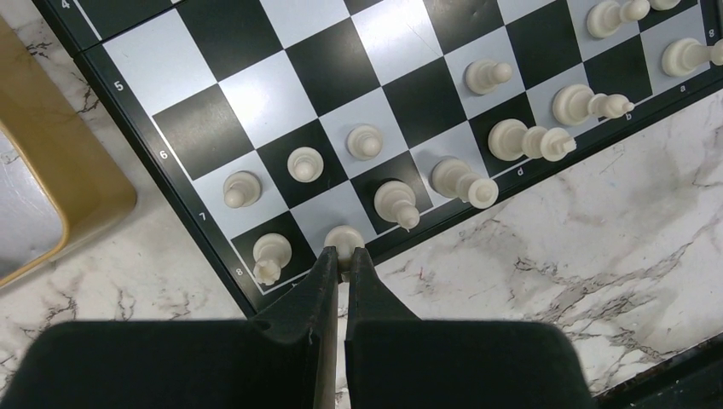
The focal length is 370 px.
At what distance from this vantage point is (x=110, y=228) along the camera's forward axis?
0.181 meters

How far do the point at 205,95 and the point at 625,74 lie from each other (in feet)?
0.655

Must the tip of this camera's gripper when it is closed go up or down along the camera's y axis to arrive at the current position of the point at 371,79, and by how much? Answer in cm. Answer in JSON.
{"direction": "up", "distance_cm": 7.6}

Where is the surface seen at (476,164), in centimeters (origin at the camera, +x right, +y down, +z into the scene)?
(5.5, -2.2, 18.2)

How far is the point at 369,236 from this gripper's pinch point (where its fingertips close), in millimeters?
36

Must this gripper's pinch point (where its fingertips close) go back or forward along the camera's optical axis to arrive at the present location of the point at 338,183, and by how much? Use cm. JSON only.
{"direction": "forward", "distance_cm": 2.5}

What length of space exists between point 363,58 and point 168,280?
0.149 metres

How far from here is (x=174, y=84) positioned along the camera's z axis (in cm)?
15.4

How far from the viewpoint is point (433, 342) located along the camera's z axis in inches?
1.30

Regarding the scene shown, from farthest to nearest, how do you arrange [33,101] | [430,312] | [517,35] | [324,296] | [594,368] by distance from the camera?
1. [594,368]
2. [430,312]
3. [517,35]
4. [33,101]
5. [324,296]

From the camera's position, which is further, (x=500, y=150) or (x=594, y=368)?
(x=594, y=368)

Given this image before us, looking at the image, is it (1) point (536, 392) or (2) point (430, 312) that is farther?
(2) point (430, 312)

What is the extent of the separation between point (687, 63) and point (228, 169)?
0.223 meters

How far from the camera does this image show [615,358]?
0.824ft

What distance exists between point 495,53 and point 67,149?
0.610 feet

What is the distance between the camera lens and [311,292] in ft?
0.314

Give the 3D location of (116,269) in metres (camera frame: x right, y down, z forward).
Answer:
(-0.127, 0.031, 0.186)

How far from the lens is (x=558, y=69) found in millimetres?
176

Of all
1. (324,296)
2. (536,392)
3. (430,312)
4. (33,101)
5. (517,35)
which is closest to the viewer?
(536,392)

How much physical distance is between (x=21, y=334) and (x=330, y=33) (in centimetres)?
21.5

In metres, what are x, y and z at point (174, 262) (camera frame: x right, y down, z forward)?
(-0.099, 0.028, 0.190)

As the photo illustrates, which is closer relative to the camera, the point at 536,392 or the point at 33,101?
the point at 536,392

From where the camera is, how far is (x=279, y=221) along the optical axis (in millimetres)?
175

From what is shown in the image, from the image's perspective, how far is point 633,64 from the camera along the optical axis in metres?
0.181

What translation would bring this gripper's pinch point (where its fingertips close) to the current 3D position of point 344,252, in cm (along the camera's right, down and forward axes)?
(-0.2, 0.0, 1.0)

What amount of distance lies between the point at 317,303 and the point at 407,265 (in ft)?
0.415

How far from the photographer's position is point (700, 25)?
18.1 centimetres
